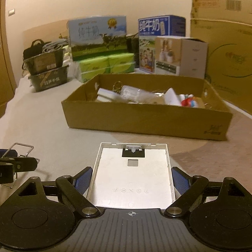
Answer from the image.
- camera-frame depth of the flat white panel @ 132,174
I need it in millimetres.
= 135
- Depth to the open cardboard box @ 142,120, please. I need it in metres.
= 0.256
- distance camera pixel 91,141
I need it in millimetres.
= 268
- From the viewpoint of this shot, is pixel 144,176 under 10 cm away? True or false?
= False
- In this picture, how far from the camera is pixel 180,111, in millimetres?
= 229
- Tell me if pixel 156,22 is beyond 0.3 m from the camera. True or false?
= True
